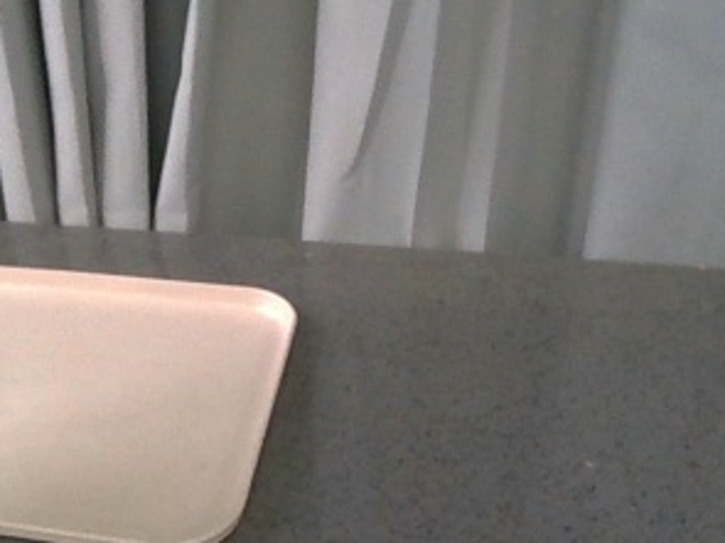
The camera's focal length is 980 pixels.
distant one of pixel column 433, row 74, pixel column 89, row 512	pixel column 433, row 74
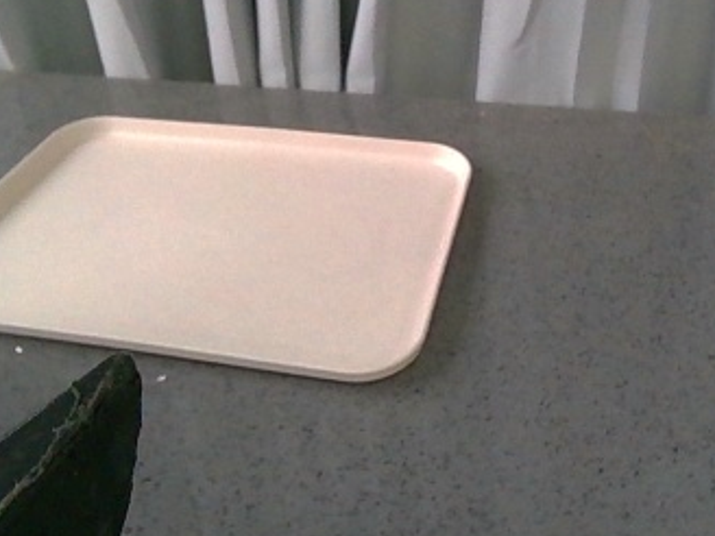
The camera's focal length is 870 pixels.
distant one of pixel column 160, row 373, pixel column 308, row 99	pixel column 308, row 99
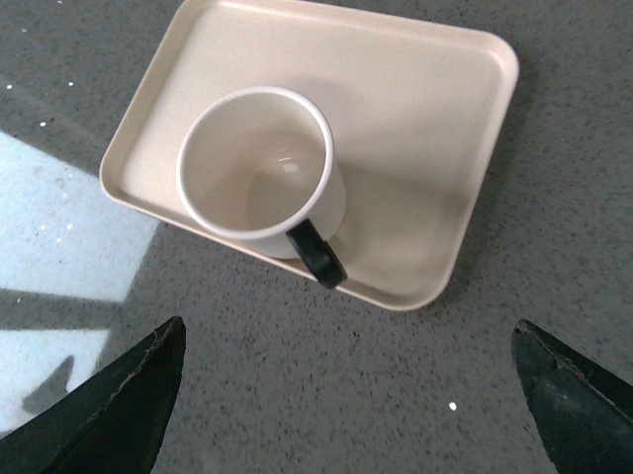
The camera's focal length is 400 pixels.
distant one of pixel column 45, row 119, pixel column 333, row 305	pixel column 45, row 119
